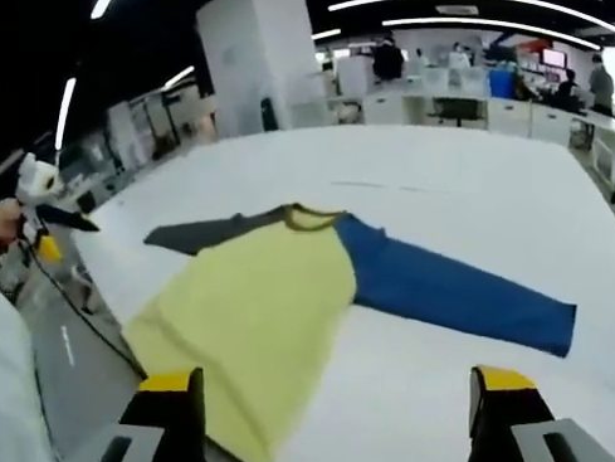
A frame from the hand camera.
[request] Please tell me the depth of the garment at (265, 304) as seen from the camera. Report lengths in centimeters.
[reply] 37.3 cm
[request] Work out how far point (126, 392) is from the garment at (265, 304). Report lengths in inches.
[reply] 10.8 in
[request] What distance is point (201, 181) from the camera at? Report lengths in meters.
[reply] 1.001 m
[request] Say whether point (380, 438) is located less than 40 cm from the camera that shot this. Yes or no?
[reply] Yes
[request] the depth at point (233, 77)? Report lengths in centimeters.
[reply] 287.8 cm
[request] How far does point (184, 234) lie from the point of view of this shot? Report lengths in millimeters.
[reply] 640 mm
